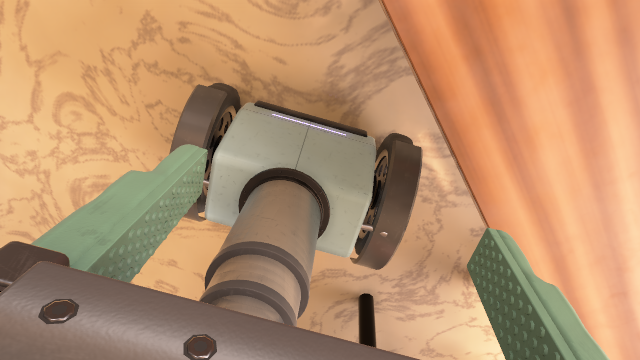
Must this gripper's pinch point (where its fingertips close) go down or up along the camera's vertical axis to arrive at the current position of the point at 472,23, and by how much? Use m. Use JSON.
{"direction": "up", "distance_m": 0.138}

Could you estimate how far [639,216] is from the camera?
1.208ft

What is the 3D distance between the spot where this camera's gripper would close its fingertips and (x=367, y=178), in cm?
68.8

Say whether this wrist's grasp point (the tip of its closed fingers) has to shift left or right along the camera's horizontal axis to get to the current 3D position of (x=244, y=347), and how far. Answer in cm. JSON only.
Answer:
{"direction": "left", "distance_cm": 2.0}

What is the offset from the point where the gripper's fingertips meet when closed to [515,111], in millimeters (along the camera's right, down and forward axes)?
(162, -72, 185)

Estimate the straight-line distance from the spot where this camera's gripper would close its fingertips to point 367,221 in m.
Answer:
0.89

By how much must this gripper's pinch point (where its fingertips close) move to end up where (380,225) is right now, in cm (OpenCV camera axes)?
(12.3, 8.7, 68.6)

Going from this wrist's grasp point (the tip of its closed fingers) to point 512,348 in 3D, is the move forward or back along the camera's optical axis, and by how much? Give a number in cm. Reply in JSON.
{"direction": "back", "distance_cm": 3.7}

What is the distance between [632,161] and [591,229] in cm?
7.4

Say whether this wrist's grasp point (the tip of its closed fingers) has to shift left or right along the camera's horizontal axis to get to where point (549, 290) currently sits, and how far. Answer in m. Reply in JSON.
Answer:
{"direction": "right", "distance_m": 0.062}

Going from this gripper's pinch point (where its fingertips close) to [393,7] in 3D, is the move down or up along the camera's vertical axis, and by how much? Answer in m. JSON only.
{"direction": "up", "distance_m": 0.151}

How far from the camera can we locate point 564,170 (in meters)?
0.35

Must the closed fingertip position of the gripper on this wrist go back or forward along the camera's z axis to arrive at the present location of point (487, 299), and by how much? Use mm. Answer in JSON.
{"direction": "back", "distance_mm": 18}

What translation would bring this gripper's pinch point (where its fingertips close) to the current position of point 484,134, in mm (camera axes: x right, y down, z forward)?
(140, -53, 196)

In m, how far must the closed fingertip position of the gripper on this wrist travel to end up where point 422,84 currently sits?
0.22

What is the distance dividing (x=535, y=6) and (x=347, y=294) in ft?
3.97

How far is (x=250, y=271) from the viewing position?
0.53 meters

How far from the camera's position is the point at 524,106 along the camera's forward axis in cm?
33.4

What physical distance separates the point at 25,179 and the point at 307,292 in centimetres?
121.0

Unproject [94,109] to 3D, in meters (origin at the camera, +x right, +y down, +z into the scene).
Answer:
(-0.682, -0.213, 1.163)
